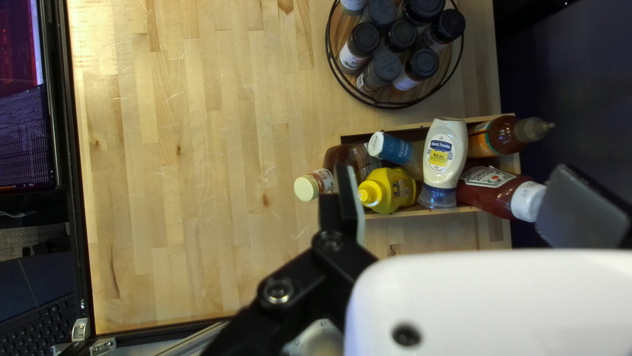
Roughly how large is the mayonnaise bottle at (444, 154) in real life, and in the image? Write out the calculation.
Real size ≈ 13.8 cm
Edges: (438, 208), (449, 118)
Size in the image = √((449 - 438)² + (208 - 118)²) = 91 px
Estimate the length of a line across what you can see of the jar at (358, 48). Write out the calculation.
Real size ≈ 4.1 cm
Edges: (346, 41), (370, 55)
Size in the image = √((370 - 346)² + (55 - 41)²) = 28 px
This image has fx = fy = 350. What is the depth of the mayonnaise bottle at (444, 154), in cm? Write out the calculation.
Depth = focal length × real size / size in the image = 350 × 13.8 / 91 = 53.1 cm
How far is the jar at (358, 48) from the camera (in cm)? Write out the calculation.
Depth = focal length × real size / size in the image = 350 × 4.1 / 28 = 51.2 cm
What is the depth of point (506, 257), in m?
0.091
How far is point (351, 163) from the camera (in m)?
0.528
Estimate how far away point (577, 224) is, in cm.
13.4
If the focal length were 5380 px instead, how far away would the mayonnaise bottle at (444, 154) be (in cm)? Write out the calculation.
Depth = focal length × real size / size in the image = 5380 × 13.8 / 91 = 815.9 cm
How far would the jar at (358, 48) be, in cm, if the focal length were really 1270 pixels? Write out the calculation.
Depth = focal length × real size / size in the image = 1270 × 4.1 / 28 = 186.0 cm
